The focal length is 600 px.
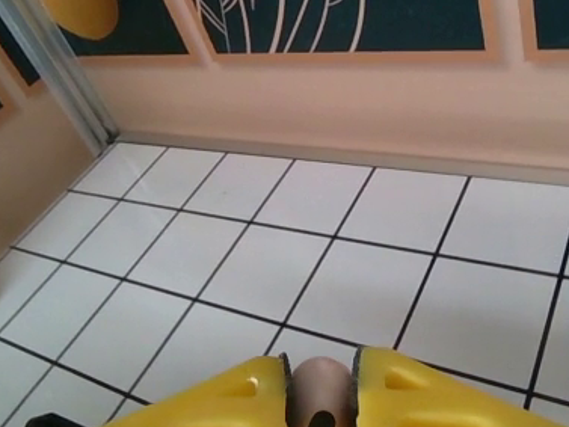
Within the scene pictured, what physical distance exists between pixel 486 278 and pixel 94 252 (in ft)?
1.376

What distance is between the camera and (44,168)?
2.708 ft

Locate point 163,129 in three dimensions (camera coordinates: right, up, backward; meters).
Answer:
(-0.167, 0.118, -0.831)

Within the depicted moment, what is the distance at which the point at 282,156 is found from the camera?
2.235 feet

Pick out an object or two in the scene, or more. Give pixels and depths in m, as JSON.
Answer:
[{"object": "pink earbud", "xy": [320, 417], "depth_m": 0.091}]

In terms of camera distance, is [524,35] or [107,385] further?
[107,385]

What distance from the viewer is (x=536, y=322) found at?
1.402 feet

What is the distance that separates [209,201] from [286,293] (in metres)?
0.181

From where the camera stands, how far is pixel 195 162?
0.736 m

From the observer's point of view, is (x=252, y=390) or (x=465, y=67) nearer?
(x=252, y=390)

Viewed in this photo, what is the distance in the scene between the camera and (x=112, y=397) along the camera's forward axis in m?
0.515

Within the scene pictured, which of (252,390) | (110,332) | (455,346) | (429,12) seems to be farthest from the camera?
(110,332)

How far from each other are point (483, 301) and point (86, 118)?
63.6 centimetres

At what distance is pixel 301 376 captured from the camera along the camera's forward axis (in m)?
0.094

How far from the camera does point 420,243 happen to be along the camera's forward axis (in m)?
0.519

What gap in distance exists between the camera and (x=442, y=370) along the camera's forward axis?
0.428 m

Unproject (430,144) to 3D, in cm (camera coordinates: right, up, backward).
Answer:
(15.1, 7.2, -60.3)

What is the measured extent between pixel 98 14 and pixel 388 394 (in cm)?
74.2
